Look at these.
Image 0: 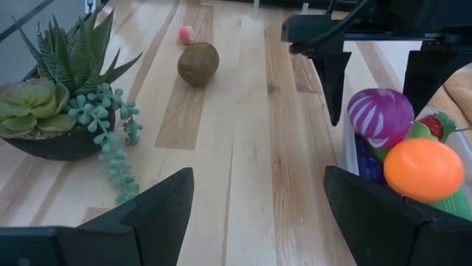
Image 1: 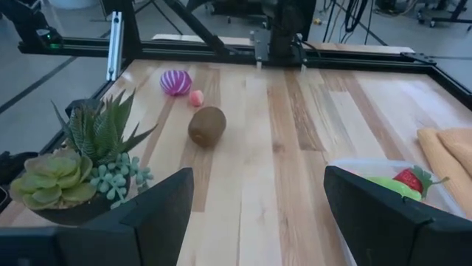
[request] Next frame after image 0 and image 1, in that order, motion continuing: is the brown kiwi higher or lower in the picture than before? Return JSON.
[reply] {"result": "lower"}
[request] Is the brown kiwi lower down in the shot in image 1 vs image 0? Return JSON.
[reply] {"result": "yes"}
